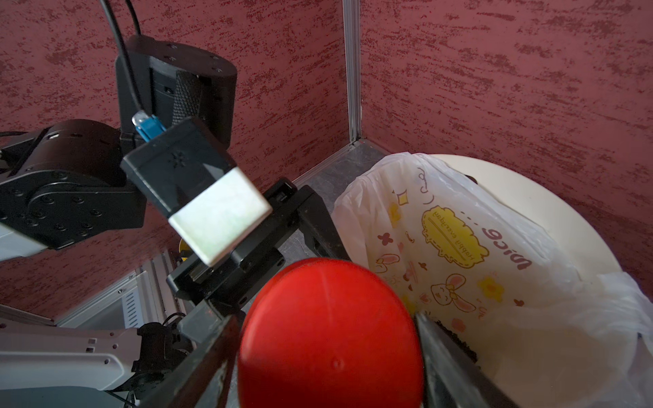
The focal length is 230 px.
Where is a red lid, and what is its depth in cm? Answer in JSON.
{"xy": [330, 346], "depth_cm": 7.1}
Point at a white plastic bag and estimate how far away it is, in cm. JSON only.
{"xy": [470, 264], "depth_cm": 35.5}
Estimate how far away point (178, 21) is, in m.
0.43
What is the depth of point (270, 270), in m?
0.18
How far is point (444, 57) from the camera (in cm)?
50.5
